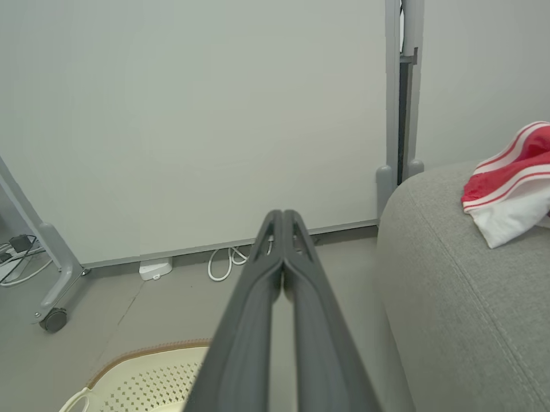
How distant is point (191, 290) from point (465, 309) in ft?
2.326

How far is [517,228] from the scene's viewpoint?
25.1 centimetres

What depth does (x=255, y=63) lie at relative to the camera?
0.586m

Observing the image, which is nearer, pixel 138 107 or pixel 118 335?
pixel 138 107

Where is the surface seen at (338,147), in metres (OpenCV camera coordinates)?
(0.154, -0.143, 0.678)

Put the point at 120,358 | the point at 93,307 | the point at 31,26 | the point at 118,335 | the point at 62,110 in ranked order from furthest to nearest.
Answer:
1. the point at 93,307
2. the point at 118,335
3. the point at 62,110
4. the point at 31,26
5. the point at 120,358

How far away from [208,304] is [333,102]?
0.596 meters

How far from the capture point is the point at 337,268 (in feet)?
2.531

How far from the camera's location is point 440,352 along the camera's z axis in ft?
0.866

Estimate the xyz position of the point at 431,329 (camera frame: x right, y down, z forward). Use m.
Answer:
(0.163, 0.130, 0.285)

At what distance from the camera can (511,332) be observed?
205 millimetres

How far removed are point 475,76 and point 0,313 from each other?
4.891 feet

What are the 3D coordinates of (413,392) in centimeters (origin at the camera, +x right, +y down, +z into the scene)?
(18.0, 24.4, 35.3)

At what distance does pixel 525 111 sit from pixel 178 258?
1.053 meters

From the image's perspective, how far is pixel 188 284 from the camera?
2.719 feet

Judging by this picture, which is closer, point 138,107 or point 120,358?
point 120,358

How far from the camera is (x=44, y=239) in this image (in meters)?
0.816

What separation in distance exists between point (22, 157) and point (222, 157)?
50.8 centimetres

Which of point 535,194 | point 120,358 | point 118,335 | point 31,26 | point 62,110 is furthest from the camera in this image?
point 118,335

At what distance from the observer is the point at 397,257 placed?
389 mm

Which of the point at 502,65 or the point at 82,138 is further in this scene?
the point at 82,138

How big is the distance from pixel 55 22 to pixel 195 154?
1.231 feet

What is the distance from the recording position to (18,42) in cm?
57.0
